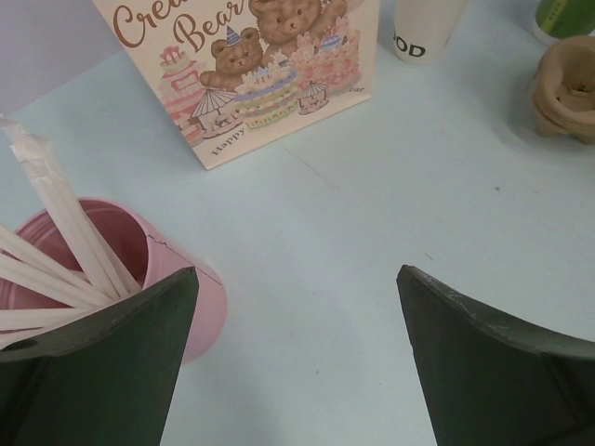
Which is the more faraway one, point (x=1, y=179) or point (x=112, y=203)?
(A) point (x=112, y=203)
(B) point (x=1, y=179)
B
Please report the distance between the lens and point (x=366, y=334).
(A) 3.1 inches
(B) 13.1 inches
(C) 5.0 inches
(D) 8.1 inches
B
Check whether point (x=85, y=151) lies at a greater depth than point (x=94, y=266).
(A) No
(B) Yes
B
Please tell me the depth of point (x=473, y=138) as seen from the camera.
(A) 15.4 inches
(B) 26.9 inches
A
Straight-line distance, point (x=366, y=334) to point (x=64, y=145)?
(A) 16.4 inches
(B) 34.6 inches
A
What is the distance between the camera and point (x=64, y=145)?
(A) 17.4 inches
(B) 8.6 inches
A
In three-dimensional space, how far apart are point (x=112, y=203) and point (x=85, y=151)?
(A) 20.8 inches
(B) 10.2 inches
B
